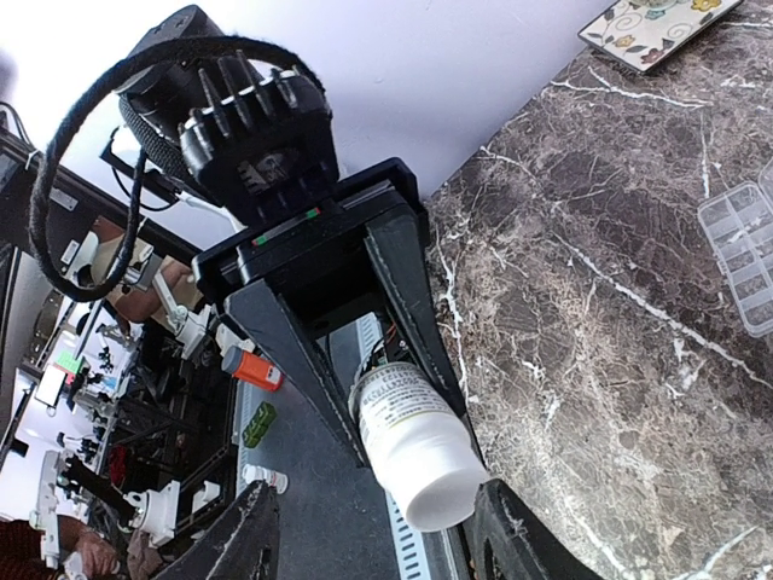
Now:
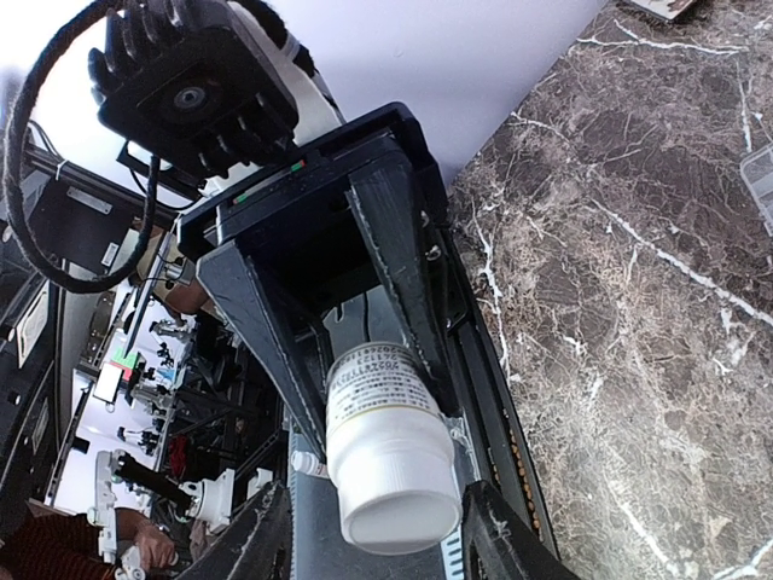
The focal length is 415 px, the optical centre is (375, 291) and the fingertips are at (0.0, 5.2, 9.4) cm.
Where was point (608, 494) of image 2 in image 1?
[564, 509]
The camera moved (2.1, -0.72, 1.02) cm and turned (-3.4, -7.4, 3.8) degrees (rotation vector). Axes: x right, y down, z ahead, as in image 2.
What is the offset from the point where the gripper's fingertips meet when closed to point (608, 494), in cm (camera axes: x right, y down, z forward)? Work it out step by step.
Match in image 1: (564, 509)
Lens distortion: too large to triangulate
Estimated depth: about 25.3 cm
Right of the camera: about 17.6 cm
Down from the camera: about 15.4 cm
Offset = (right, down, depth) - fingertips = (17.6, 15.4, 25.3) - (0.0, 5.2, 9.4) = (17.6, 10.2, 15.9) cm
Between the fingers? no
